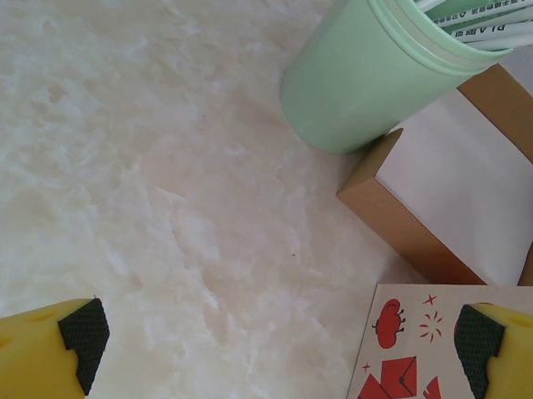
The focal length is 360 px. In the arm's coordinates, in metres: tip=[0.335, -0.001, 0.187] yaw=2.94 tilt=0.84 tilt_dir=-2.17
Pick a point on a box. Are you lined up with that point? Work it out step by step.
Box: pixel (494, 93)
Where the gripper would land, going straight down: (181, 306)
Offset right in the image ≈ 0.298 m
Offset up in the image ≈ 0.216 m
Image right, in the arm's axes = (cos(yaw), sin(yaw)) = (cos(2.94), sin(2.94)) = (-0.980, 0.200)
Image up, in the arm's axes = (-sin(yaw), cos(yaw)) = (-0.200, -0.980)
Move = offset right * image right + offset up * image up = 0.298 * (-0.980, 0.200) + 0.216 * (-0.200, -0.980) = (-0.335, -0.152) m
Target = tip + move = (0.335, -0.001) + (-0.335, -0.152) = (0.000, -0.153) m
Length of the move = sqrt((-0.335)^2 + (-0.152)^2) = 0.368 m
Lined up (within 0.02 m)? 0.368 >= 0.02, so no
